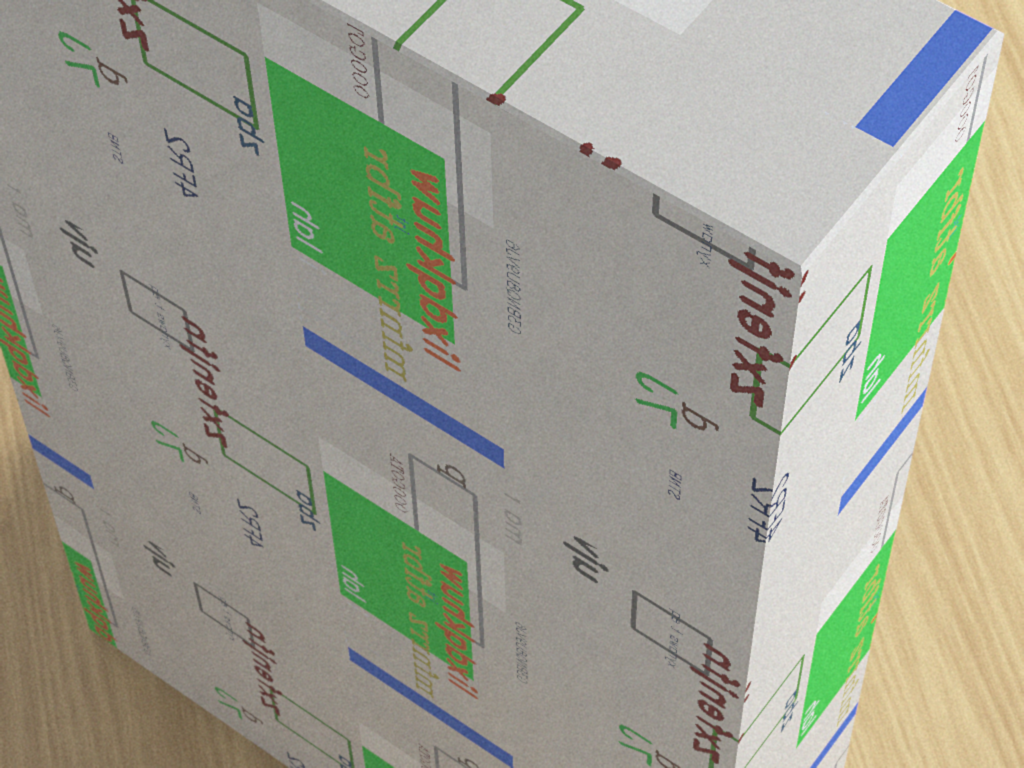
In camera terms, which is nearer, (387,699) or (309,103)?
(309,103)

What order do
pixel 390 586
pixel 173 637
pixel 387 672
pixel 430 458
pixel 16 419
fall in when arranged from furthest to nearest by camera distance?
pixel 16 419
pixel 173 637
pixel 387 672
pixel 390 586
pixel 430 458

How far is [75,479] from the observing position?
22.83 inches

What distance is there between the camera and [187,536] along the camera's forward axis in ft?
1.837

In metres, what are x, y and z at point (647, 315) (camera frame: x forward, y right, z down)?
(0.371, 0.020, -0.010)

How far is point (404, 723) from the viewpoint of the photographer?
1.829 feet

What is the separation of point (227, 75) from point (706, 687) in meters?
0.139

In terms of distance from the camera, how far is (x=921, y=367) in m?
0.427

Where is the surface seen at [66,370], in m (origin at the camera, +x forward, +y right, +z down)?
(0.535, -0.095, -0.003)

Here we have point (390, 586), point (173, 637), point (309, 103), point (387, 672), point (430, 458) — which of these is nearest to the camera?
point (309, 103)

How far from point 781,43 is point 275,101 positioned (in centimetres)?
8.4

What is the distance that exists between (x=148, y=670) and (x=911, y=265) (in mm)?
319

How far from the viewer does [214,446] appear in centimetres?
51.3

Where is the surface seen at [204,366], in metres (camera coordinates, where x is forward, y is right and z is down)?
(0.487, -0.060, -0.003)

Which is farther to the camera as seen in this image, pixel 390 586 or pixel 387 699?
pixel 387 699

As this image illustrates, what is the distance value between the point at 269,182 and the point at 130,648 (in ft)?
0.840

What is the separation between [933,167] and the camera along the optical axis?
1.207 feet

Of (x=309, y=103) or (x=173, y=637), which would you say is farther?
(x=173, y=637)

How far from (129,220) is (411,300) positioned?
2.88 inches

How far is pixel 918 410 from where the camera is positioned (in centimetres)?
44.2

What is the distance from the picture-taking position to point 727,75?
1.176 ft

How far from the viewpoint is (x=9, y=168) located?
1.571 ft

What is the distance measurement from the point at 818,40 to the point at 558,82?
3.8 cm
